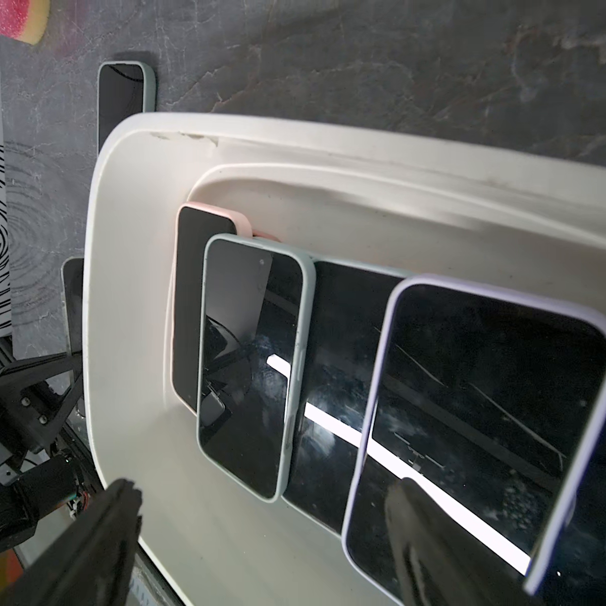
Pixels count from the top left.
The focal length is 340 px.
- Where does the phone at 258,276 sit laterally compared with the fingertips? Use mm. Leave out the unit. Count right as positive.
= -4
